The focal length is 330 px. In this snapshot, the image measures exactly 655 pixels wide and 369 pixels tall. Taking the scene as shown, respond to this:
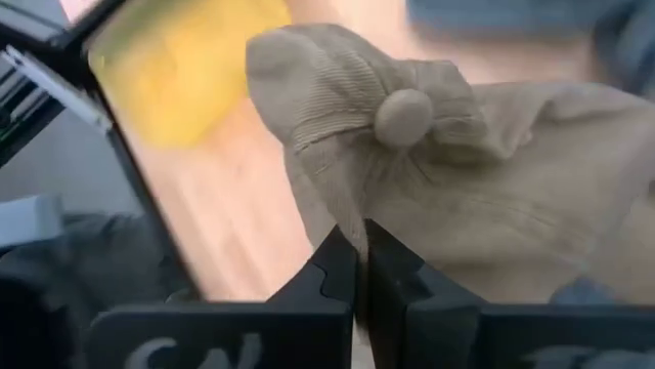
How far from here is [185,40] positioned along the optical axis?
19.72 inches

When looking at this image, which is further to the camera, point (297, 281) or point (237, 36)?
point (237, 36)

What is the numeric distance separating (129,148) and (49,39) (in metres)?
0.191

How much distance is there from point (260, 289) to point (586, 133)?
0.400m

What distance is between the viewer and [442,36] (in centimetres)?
40.4

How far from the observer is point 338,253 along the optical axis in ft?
0.257

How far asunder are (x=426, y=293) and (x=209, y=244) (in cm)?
46.3

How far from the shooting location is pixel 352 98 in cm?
10.3

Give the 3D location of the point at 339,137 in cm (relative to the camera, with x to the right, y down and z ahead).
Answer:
(0.4, -1.4, 10.2)

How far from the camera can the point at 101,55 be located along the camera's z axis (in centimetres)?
50.1

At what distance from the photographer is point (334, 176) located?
0.324 feet

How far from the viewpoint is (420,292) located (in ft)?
0.202

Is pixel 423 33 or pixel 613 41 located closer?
pixel 613 41

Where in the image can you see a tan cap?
(449, 175)

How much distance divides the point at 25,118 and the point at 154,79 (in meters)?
0.262

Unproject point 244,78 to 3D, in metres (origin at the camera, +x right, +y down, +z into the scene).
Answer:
(-0.118, -0.151, 0.472)

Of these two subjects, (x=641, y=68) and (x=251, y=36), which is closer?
(x=641, y=68)

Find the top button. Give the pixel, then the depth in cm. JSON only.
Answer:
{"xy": [402, 116], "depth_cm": 10.2}

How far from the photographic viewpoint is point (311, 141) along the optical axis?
3.95 inches
